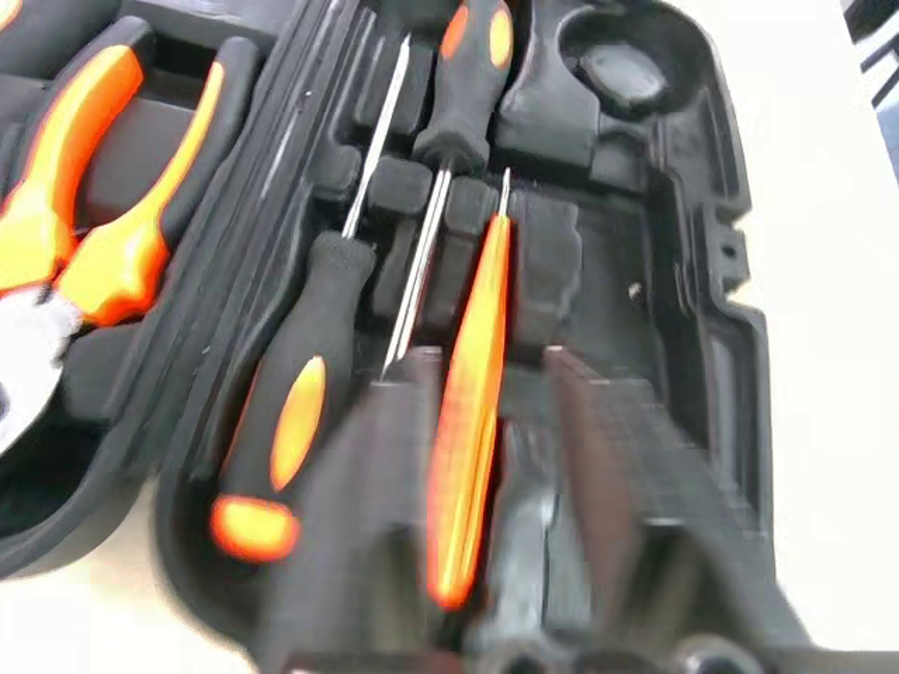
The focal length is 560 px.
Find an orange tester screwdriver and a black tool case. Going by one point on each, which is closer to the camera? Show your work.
Orange tester screwdriver: pixel (467, 427), depth ≈ 14.6 cm
Black tool case: pixel (613, 127), depth ≈ 19.9 cm
Comparison: 14.6 < 19.9
Closer: orange tester screwdriver
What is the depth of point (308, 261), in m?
0.154
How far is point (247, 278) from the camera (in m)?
0.139
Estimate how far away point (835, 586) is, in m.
0.154
